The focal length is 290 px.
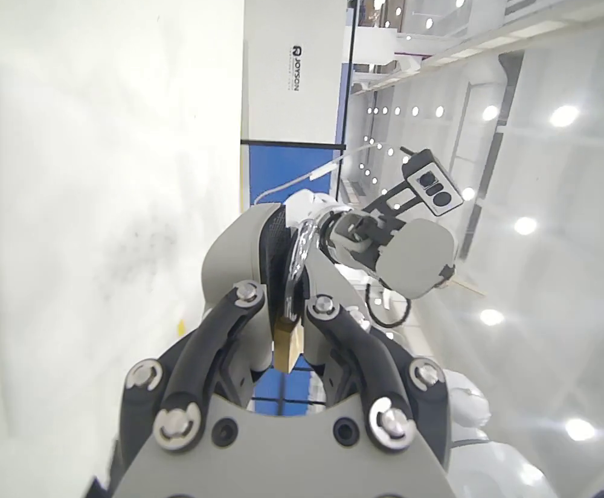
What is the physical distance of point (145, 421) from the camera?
2.59 inches

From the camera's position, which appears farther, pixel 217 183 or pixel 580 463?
pixel 580 463

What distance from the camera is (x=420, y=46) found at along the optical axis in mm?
5249

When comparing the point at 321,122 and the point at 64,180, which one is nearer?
the point at 64,180

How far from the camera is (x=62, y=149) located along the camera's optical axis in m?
0.16

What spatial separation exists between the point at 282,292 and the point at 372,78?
7.43m

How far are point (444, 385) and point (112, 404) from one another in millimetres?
300

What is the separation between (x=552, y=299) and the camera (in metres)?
4.09

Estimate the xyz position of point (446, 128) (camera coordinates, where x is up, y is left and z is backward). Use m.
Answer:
(2.499, -3.002, -5.854)

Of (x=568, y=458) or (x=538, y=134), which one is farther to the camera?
(x=538, y=134)

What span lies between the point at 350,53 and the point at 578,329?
4450 mm

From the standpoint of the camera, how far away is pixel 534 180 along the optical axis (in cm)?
439.8

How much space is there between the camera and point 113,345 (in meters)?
0.25

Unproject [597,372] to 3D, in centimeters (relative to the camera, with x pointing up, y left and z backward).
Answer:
(-153.6, -366.0, -344.0)

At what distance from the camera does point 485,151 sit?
5156 mm

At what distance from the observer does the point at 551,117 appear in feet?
13.38

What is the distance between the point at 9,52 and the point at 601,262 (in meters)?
5.19

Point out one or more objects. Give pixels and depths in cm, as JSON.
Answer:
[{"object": "boxy brass padlock", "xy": [289, 344], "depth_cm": 11.9}]
